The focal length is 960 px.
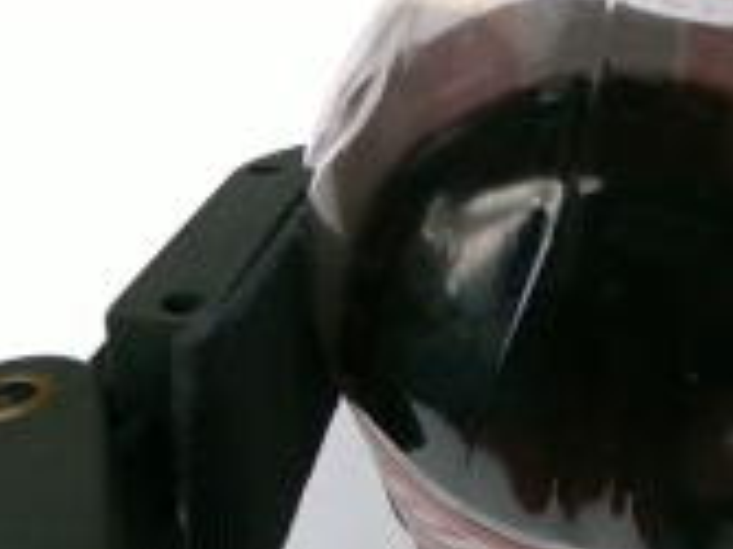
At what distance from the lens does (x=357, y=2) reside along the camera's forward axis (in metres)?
0.307

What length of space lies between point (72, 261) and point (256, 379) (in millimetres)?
202

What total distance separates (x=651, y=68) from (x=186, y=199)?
0.731 ft

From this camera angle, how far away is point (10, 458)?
0.070 m

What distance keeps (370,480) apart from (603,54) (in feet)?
0.585

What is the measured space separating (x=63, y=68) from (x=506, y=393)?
26.2 centimetres

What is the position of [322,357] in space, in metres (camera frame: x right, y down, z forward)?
(-0.004, 0.008, 0.096)

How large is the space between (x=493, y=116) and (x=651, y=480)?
31mm

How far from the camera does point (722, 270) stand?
0.221 feet

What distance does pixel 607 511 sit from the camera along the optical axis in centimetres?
7.6

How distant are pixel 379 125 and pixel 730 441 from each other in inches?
1.52

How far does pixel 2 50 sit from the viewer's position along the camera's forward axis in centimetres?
31.3

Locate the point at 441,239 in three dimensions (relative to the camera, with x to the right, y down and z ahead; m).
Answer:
(0.006, -0.003, 0.077)

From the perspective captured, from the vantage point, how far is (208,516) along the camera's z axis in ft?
0.265

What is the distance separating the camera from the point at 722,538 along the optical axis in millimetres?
75

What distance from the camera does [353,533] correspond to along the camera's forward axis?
228mm

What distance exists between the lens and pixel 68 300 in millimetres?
268

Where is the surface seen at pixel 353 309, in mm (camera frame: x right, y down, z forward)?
(-1, 3, 86)
